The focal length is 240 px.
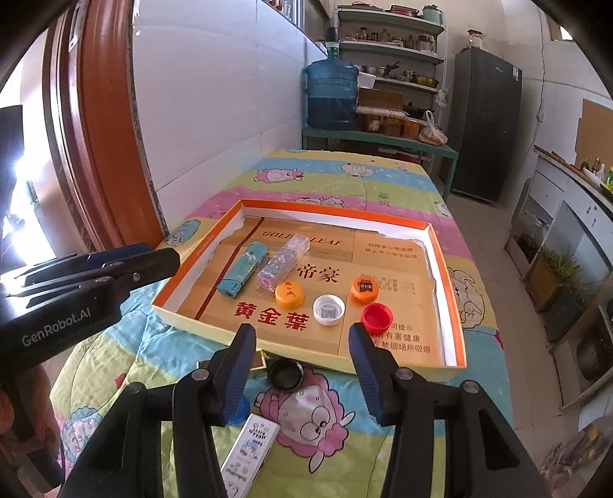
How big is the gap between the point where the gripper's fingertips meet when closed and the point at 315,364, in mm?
68

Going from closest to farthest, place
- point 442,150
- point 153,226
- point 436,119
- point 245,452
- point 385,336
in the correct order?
point 245,452
point 385,336
point 153,226
point 442,150
point 436,119

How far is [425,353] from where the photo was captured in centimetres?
19.3

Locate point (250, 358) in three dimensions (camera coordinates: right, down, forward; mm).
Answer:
(-26, 43, 105)

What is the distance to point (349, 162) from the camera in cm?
61.5

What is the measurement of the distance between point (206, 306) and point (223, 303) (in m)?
0.020

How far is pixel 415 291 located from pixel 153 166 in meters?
0.412

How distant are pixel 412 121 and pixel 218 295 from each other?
1.225 meters

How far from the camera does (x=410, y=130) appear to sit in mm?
962

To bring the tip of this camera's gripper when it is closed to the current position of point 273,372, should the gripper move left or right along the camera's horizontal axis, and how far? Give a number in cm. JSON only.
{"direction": "left", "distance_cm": 2.6}

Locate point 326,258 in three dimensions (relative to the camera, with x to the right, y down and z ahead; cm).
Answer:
(2.8, -1.2, 28.8)

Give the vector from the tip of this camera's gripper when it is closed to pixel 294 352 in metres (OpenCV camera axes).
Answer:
(-0.009, 0.030, 0.047)

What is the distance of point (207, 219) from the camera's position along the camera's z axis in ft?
1.240

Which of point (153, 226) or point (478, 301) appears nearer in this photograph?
point (478, 301)

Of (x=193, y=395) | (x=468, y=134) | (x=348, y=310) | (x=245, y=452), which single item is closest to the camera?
(x=193, y=395)

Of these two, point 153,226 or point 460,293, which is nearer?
point 460,293

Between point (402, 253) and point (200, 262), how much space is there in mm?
264

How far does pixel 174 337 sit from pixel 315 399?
0.149 m

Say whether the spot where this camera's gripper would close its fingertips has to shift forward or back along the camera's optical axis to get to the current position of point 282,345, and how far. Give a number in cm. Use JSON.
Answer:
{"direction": "forward", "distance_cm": 4.5}

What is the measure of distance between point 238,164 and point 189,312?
0.448 m

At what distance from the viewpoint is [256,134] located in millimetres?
600

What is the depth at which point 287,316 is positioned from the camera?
0.755 ft

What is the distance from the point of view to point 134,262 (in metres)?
0.103

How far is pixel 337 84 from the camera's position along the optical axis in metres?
0.879

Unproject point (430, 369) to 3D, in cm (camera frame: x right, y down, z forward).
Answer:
(10.0, 8.0, 15.5)

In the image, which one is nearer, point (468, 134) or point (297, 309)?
point (297, 309)

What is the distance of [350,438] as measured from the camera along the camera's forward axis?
0.470 ft
